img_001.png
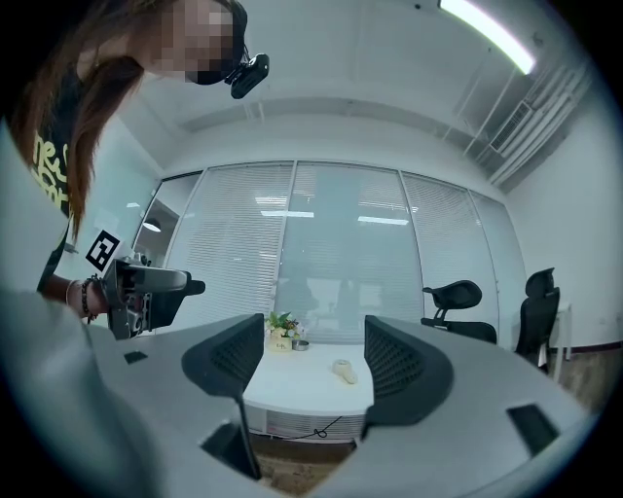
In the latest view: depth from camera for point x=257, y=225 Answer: The camera is 44.7 in from point x=257, y=225.
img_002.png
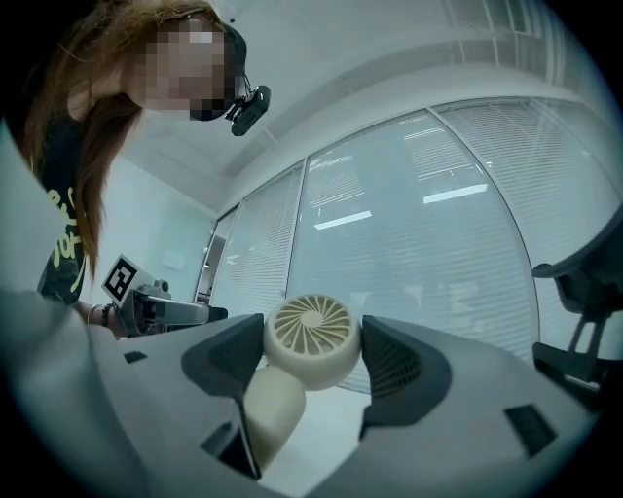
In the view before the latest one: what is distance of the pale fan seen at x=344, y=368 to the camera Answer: 17.8 in, roughly.
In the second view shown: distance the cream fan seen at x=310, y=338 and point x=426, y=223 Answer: I get 25.0 in.
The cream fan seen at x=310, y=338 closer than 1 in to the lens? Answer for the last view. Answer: No
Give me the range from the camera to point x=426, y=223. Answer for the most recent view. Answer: Somewhere near 19.5 in.
